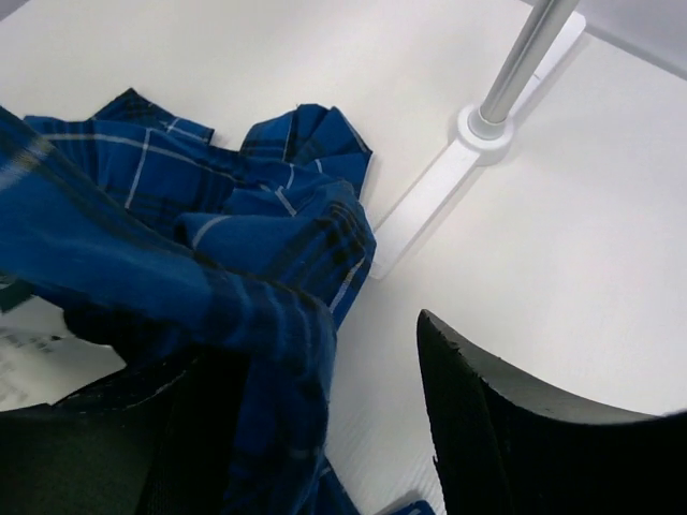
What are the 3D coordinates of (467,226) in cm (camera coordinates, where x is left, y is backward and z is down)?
(-11.5, -39.0, -3.2)

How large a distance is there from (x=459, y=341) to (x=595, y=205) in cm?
36.3

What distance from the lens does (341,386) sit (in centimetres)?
34.2

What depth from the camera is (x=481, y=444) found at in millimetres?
84

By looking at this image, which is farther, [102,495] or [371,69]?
[371,69]

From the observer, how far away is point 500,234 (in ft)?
1.272

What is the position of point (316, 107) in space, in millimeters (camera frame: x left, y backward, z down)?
(25, -389, -142)

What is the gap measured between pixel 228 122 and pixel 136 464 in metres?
0.410

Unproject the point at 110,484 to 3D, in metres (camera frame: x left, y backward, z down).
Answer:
(0.034, -0.060, 0.032)

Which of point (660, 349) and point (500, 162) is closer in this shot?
point (660, 349)

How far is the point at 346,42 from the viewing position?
464mm

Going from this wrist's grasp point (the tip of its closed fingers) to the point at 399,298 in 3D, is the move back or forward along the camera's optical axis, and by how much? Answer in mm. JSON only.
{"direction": "forward", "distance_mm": 218}

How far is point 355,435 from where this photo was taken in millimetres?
330

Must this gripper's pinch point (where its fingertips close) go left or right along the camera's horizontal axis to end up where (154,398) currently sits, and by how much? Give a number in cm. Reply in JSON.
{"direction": "left", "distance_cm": 3.0}

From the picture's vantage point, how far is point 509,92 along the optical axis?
1.119 ft

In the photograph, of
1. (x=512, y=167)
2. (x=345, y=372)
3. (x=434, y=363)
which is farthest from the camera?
(x=512, y=167)

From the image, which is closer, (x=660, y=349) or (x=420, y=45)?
(x=660, y=349)

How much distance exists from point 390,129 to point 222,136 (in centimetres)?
16.9

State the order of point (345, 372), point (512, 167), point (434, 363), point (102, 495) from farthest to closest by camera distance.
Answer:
point (512, 167)
point (345, 372)
point (434, 363)
point (102, 495)

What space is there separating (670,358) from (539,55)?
0.892 feet

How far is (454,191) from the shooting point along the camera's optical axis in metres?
0.394

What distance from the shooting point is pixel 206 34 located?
1.535 ft

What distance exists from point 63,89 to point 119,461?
0.511 m

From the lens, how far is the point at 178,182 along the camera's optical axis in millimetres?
338

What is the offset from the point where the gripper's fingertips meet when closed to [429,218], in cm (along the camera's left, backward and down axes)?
(-8.1, -22.8, -5.8)

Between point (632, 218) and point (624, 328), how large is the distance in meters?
0.110

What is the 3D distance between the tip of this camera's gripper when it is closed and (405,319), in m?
0.222
